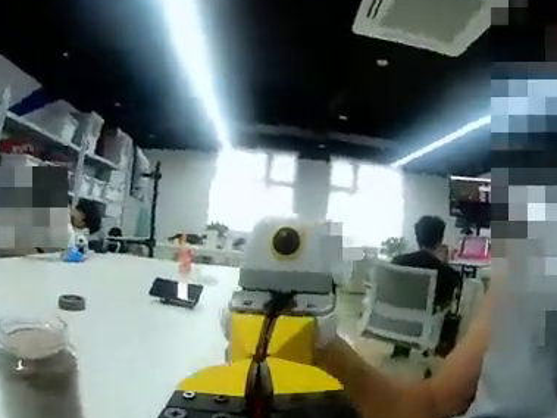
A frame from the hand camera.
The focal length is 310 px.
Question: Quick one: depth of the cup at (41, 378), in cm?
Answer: 14.1

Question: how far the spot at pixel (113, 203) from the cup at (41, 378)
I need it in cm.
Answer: 488.1

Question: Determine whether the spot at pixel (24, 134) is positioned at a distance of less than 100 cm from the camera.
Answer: Nope

